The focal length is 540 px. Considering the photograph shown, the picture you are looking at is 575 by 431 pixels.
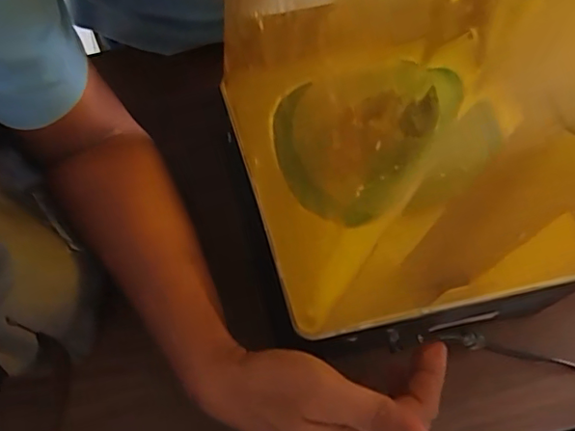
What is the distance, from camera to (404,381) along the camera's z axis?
0.39 meters

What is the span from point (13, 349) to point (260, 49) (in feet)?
0.91

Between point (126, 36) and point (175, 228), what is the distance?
9.54 inches

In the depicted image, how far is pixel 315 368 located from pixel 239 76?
223mm

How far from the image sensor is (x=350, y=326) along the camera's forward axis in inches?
14.58

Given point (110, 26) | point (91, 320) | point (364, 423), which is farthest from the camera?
point (110, 26)

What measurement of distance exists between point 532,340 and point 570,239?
0.332ft

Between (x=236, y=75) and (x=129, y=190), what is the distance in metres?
0.12

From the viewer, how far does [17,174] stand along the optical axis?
1.434 ft

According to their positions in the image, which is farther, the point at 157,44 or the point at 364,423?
the point at 157,44

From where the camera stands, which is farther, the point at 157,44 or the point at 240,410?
the point at 157,44

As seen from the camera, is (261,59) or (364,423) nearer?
(364,423)

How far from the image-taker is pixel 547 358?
0.47 meters

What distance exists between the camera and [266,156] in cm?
41.9

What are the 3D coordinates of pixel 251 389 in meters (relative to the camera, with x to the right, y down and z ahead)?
(-0.023, 0.104, 0.318)

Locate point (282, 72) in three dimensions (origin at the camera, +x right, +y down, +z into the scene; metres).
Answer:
(-0.007, -0.106, 0.418)

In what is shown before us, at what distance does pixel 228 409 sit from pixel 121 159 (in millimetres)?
208

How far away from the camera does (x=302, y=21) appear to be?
0.41 metres

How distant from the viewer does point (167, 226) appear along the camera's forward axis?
0.40m

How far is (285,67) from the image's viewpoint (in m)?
0.42

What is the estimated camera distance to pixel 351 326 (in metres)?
0.37

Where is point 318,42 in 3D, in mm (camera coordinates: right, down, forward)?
(20, -126, 415)

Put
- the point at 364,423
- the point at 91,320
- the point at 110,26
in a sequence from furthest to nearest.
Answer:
1. the point at 110,26
2. the point at 91,320
3. the point at 364,423
